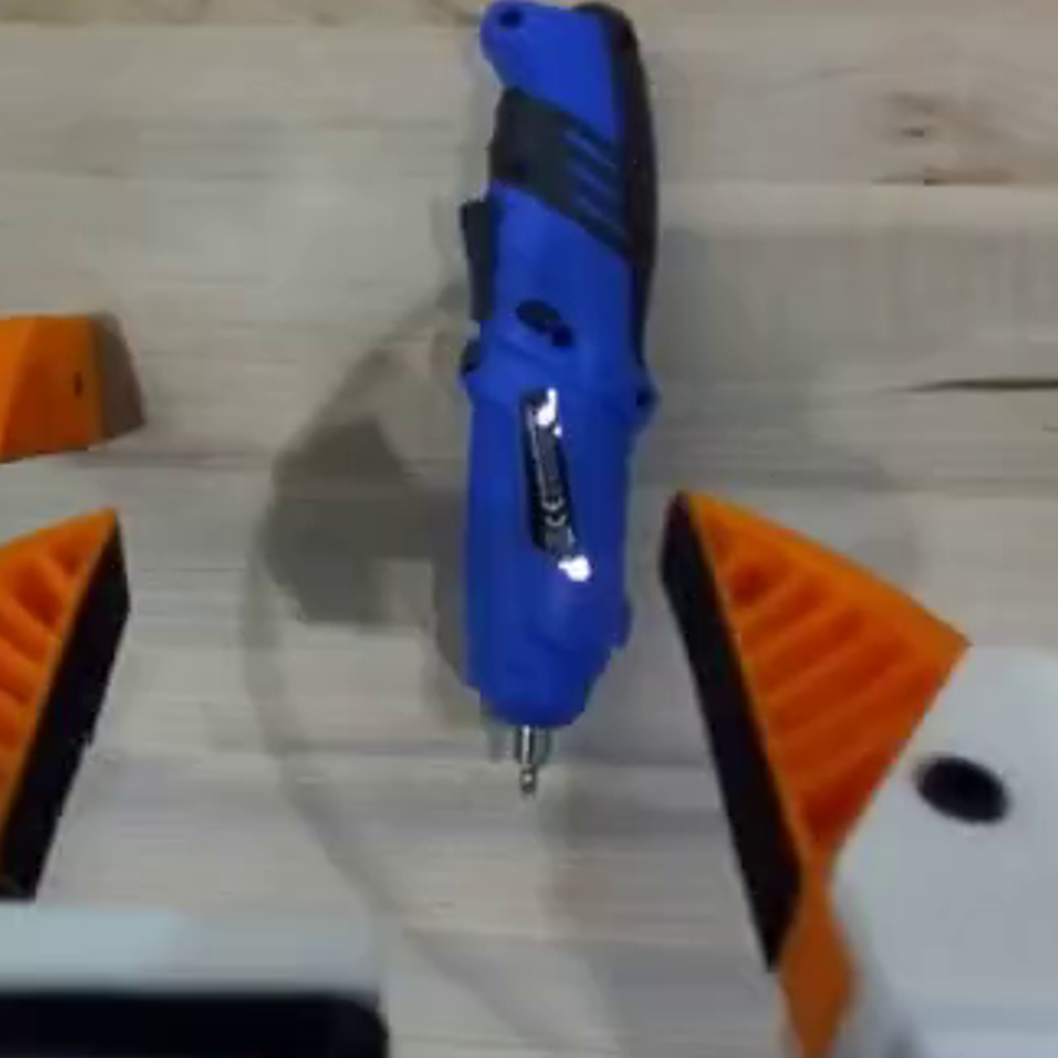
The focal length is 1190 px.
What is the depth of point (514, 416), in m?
0.328
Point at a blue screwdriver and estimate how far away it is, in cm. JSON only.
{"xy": [556, 226], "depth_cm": 32.6}
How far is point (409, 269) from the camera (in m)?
0.367
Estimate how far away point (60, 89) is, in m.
0.372
